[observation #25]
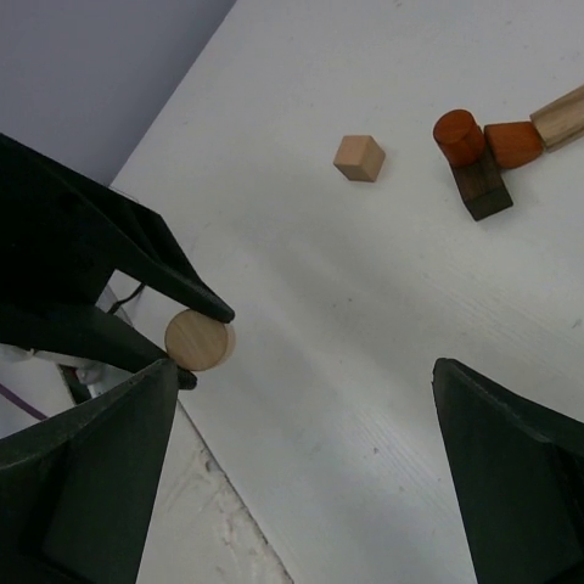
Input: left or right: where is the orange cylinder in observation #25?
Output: right
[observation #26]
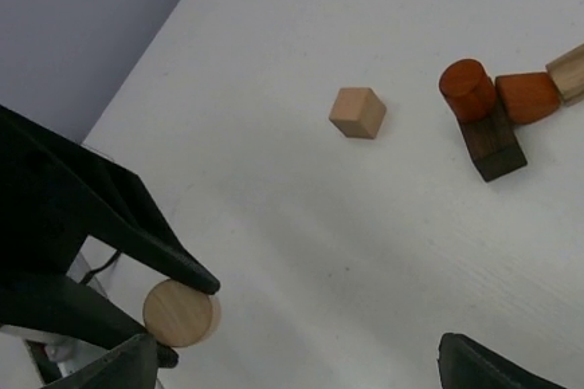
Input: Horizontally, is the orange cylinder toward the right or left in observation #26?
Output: right
